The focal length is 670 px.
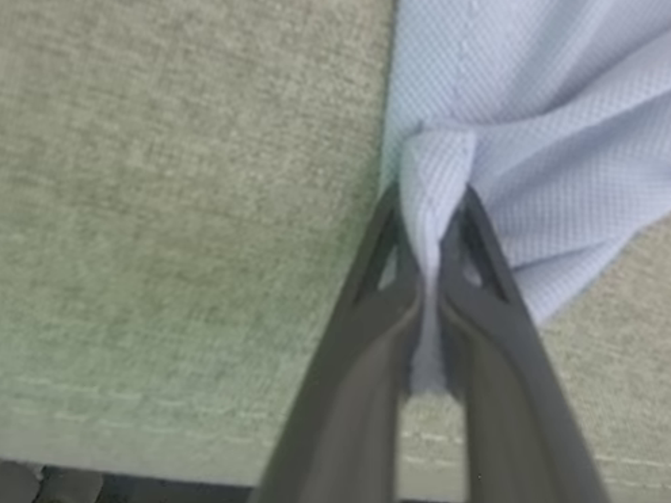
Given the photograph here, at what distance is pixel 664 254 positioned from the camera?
0.376ft

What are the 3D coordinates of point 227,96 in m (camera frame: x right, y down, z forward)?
(-0.015, -0.021, 0.091)

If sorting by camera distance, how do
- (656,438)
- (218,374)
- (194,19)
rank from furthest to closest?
(656,438)
(218,374)
(194,19)

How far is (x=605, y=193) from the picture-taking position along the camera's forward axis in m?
0.10

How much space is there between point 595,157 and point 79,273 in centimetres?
7.8

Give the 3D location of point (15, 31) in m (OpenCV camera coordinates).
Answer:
(-0.040, -0.027, 0.082)

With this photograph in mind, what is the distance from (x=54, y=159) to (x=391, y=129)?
4.6 cm

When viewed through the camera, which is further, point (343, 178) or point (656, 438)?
point (656, 438)

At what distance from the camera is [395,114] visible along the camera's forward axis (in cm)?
9.5

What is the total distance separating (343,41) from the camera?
91mm

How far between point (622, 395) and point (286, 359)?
0.07 metres

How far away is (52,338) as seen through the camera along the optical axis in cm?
10.0

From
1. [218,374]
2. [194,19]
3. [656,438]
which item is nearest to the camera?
[194,19]

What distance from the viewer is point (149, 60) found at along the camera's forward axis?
0.09 metres

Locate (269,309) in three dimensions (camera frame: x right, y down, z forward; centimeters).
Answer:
(-1.0, 0.8, 10.4)

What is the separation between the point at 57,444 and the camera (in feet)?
0.36

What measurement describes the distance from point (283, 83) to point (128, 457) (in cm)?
6.5

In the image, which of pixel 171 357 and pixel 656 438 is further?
pixel 656 438

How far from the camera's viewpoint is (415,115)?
0.10 meters

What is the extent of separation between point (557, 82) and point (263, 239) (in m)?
0.05

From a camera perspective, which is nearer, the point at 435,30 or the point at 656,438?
the point at 435,30

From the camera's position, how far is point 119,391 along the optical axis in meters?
0.10

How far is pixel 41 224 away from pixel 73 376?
2.4cm
